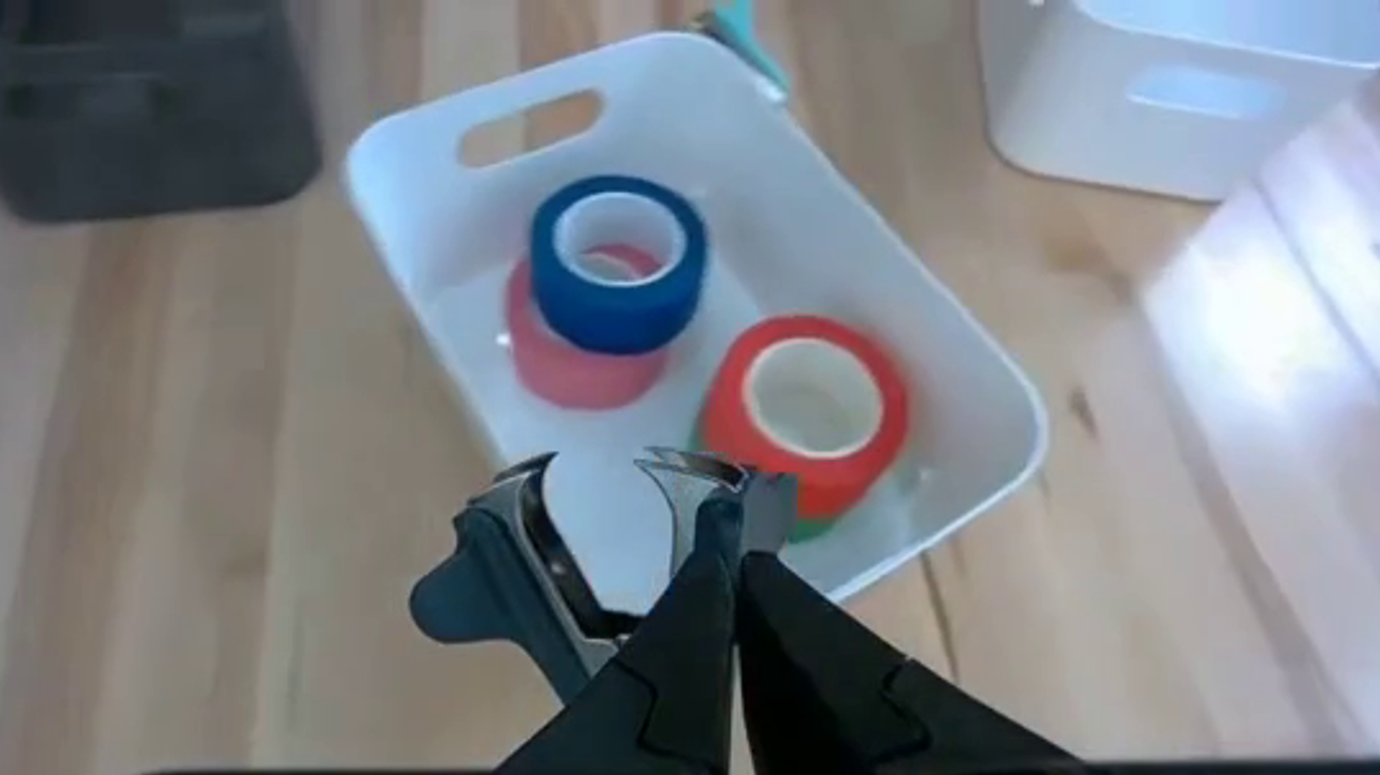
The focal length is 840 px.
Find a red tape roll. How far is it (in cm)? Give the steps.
Pixel: (809, 396)
Opposite edges: (732, 350), (885, 466)
Apparent span = √((885 - 732)² + (466 - 350)²) = 192 px
Physical span ≈ 5.9 cm
Distance from the camera = focal length · physical span / apparent span = 840 · 5.9 / 192 = 25.8 cm
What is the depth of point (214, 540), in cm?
27.3
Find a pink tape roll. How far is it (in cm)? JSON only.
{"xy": [580, 381], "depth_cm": 28.9}
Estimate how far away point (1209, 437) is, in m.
0.33
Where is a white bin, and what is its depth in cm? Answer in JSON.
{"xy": [1150, 91], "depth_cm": 34.0}
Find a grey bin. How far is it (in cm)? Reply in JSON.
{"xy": [119, 106], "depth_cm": 28.1}
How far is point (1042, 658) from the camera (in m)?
0.28
